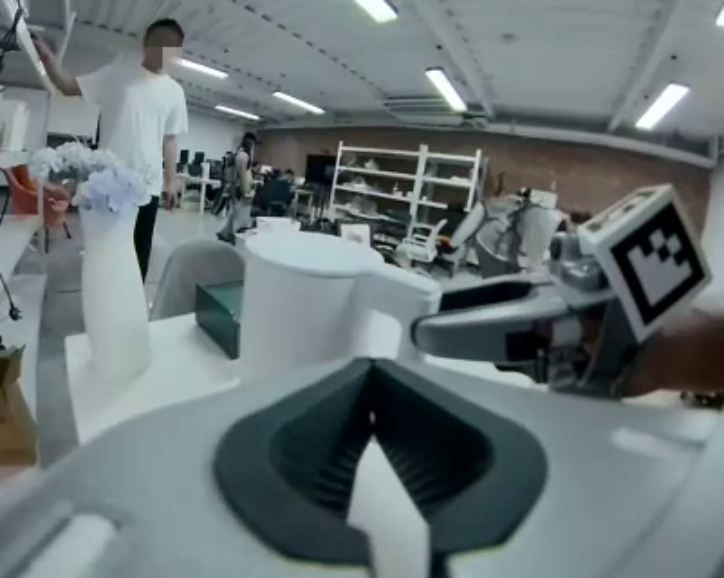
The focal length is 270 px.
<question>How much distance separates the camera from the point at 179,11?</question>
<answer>1.77 m</answer>
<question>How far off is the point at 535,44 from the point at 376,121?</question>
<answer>3.32 m</answer>
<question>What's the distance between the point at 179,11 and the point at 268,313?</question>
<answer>4.10 m</answer>
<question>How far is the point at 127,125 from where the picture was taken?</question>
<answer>0.96 m</answer>
